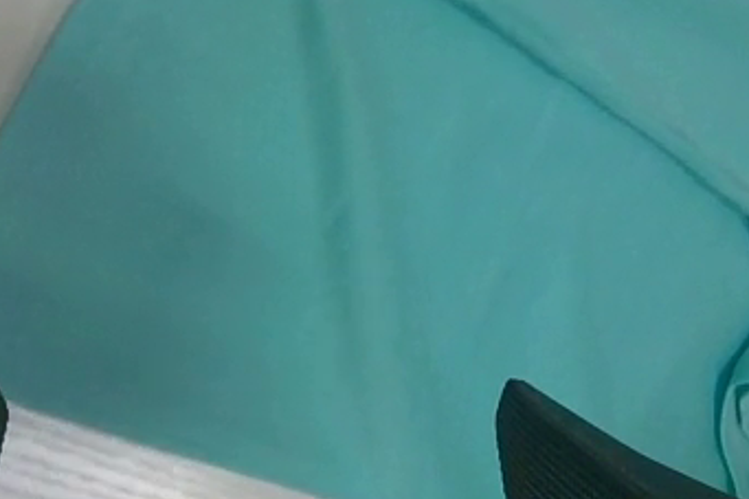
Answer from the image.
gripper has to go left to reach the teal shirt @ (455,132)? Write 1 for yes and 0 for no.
0
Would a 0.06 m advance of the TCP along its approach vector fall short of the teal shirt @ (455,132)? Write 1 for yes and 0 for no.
1
